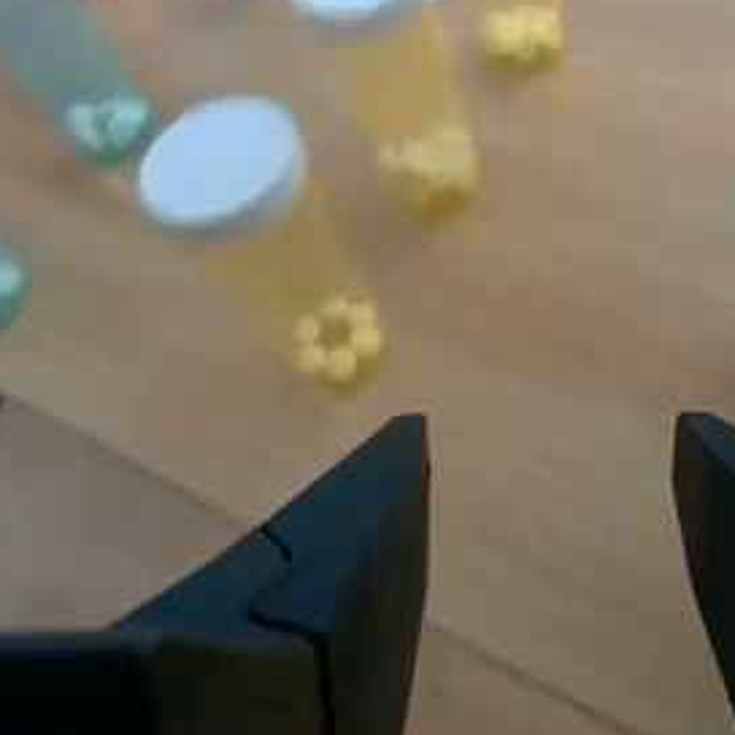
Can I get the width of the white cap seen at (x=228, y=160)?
2.6 centimeters.
